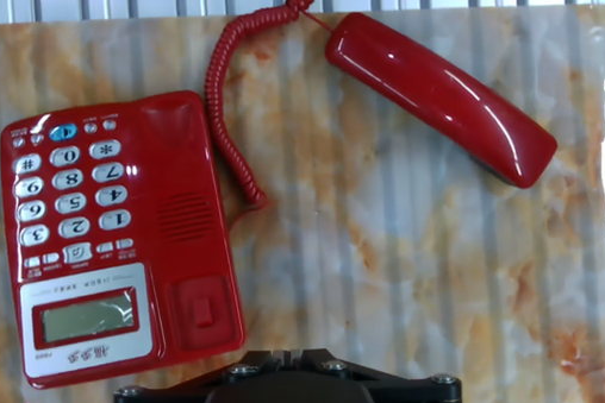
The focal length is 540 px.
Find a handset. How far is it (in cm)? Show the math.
Position in the image: (442, 96)
Edge pixels: (337, 26), (545, 167)
Apparent span = √((545 - 337)² + (167 - 26)²) = 251 px
True span ≈ 19.3 cm
Distance = focal length × true span / apparent span = 540 × 19.3 / 251 = 41.5 cm
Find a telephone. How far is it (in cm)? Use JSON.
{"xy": [120, 232], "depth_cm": 40.2}
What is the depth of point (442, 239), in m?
0.449
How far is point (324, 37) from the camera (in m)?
0.446
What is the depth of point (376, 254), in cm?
44.9
